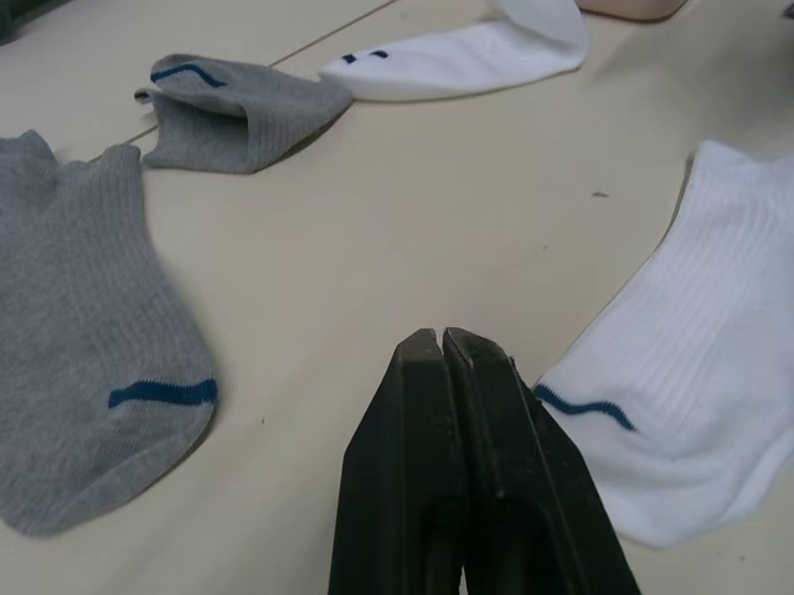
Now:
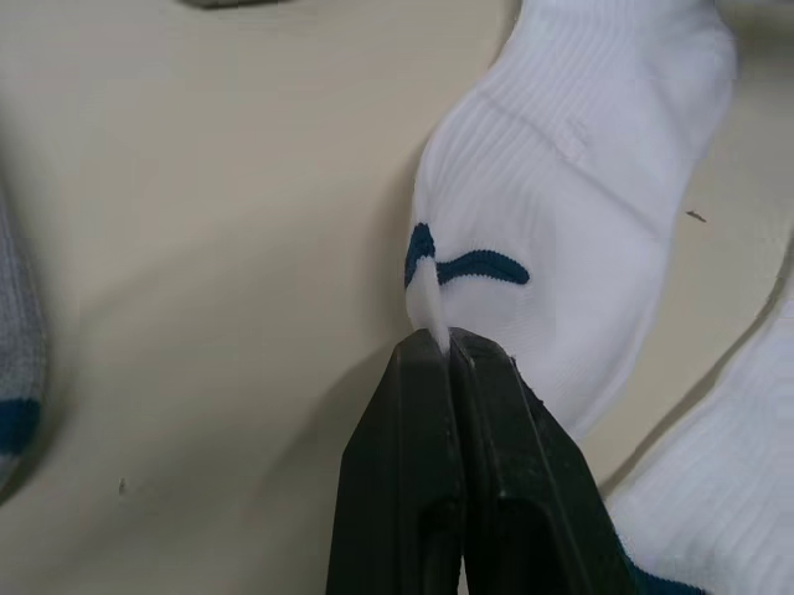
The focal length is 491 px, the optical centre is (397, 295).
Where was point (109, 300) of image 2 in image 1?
[238, 332]
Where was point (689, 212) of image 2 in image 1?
[595, 193]
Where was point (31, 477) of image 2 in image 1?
[220, 419]
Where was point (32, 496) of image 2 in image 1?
[223, 426]
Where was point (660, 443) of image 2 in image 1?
[583, 336]
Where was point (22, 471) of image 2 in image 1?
[215, 418]
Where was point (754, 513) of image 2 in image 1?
[656, 363]
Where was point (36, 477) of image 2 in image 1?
[222, 418]
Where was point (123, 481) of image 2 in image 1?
[265, 412]
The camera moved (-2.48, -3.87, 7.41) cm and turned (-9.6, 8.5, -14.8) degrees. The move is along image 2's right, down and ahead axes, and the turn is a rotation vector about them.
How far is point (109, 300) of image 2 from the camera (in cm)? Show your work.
Same point in image 1: (238, 332)
Lens distortion: small
Without the rotation = (238, 332) rotated by (9.6, -8.5, 14.8) degrees = (158, 195)
Disparity in y = 195 − 300 = -105 px
Pixels from centre = 195 − 295 = -100 px
Depth = (focal length × move down − pixels from centre × move ahead) / disparity = (491 × (-3.87) − (-100) × 7.41) / (-105) = (-1900.17 − (-741)) / (-105) = -1159.17 / (-105) = 11.0 cm
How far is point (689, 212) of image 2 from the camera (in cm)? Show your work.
Same point in image 1: (595, 193)
Lens distortion: small
Without the rotation = (595, 193) rotated by (9.6, -8.5, 14.8) degrees = (551, 157)
Disparity in x = 551 − 689 = -138 px
Pixels from centre = 551 − 397 = 154 px
Depth = (focal length × move right − pixels from centre × move ahead) / disparity = (491 × (-2.48) − 154 × 7.41) / (-138) = (-1217.68 − 1141.14) / (-138) = -2358.82 / (-138) = 17.1 cm
